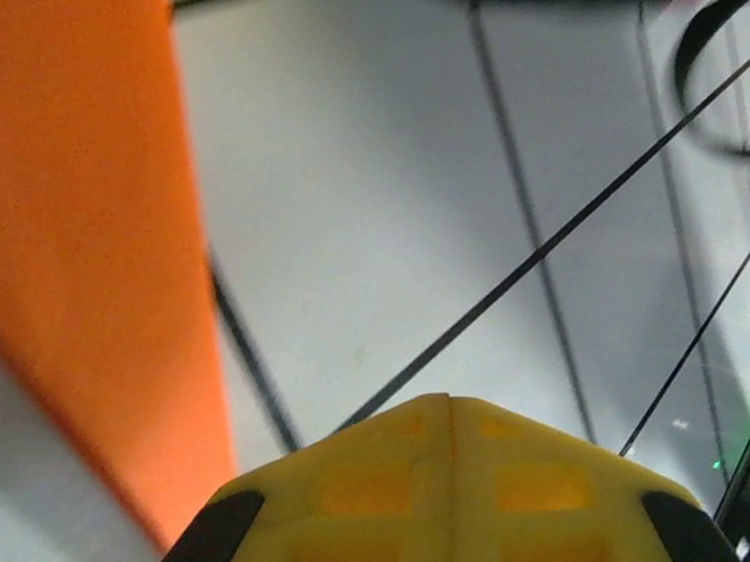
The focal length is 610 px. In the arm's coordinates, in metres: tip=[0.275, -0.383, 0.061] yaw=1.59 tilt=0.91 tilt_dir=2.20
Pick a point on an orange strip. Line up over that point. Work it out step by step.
Orange strip: pixel (78, 268)
Where the gripper would land: (266, 368)
Error right in the picture ≈ -0.037 m
Error up in the picture ≈ 0.024 m
Picture right, in the arm's axes = (cos(yaw), sin(yaw)) = (cos(1.59), sin(1.59)) = (-0.019, 1.000)
Picture up, in the arm's axes = (-sin(yaw), cos(yaw)) = (-1.000, -0.019)
Move = error right · picture right + error up · picture up = -0.037 · (-0.019, 1.000) + 0.024 · (-1.000, -0.019) = (-0.023, -0.037) m
New position = tip + move = (0.275, -0.383) + (-0.023, -0.037) = (0.252, -0.420) m
Distance to move = √((-0.023)² + (-0.037)²) = 0.044 m
Lined up before moving (within 0.02 m)? 0.044 ≥ 0.02, so no
